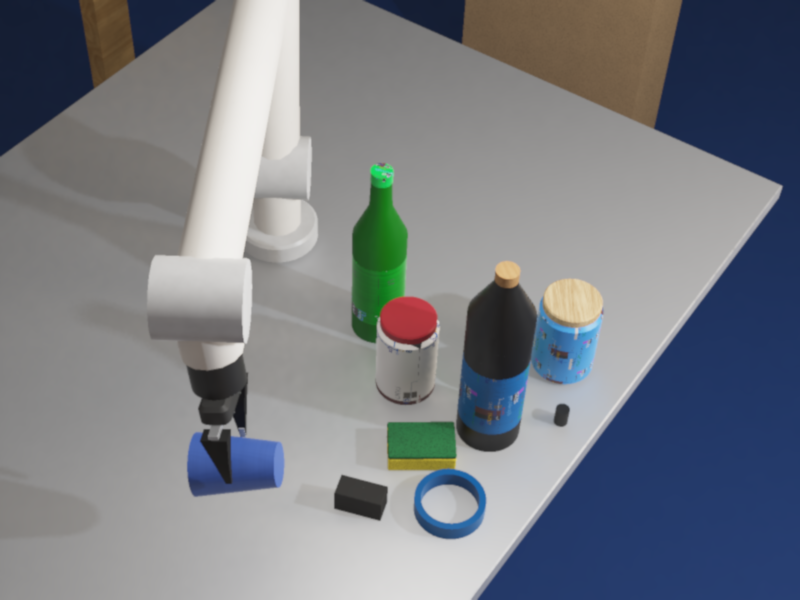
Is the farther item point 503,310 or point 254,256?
point 254,256

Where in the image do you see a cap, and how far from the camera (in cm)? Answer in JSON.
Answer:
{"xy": [561, 415], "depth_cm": 186.9}

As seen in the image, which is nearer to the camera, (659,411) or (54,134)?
(54,134)

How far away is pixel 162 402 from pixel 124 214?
38.5 centimetres

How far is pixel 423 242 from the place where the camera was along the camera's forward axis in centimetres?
212.1

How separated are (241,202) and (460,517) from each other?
525 mm

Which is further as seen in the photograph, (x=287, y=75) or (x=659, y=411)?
(x=659, y=411)

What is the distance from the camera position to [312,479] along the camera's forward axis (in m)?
1.81

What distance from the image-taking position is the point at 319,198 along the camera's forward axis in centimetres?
218.1

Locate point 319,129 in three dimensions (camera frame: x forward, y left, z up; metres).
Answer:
(2.294, 0.135, 0.286)

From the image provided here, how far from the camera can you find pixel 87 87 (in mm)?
3637

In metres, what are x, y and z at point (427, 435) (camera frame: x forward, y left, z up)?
(1.830, -0.037, -0.181)

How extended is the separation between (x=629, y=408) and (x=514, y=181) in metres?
0.91

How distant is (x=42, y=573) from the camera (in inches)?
67.21

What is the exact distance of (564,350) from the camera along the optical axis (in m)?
1.88

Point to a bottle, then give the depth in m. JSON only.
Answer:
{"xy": [377, 255], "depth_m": 1.846}

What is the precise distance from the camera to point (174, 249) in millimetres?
2094

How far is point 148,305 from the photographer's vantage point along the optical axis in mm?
1448

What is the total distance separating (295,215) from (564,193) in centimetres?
44.9
